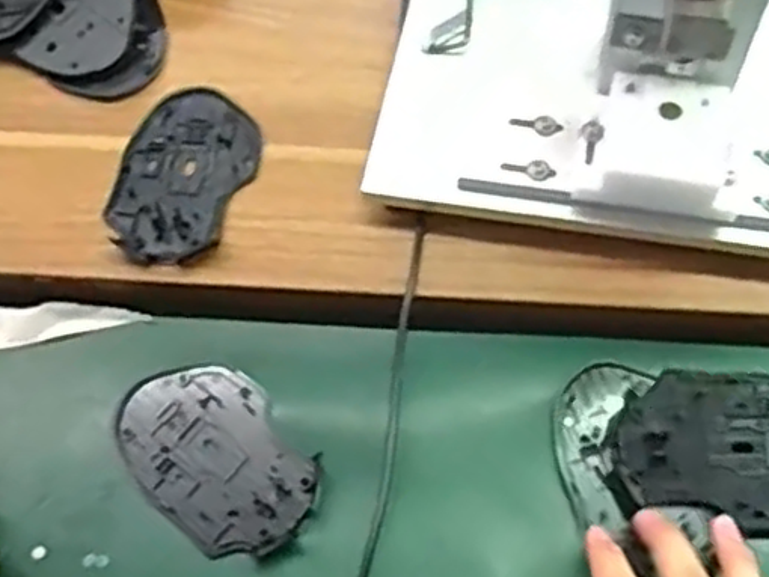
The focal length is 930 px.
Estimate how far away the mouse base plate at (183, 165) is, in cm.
52.1
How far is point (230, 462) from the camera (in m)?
0.470
